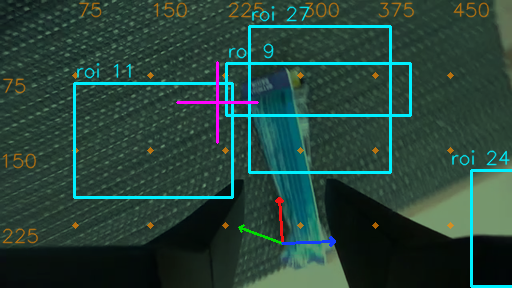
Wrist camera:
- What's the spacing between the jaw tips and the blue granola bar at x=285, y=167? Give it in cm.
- 5.3 centimetres
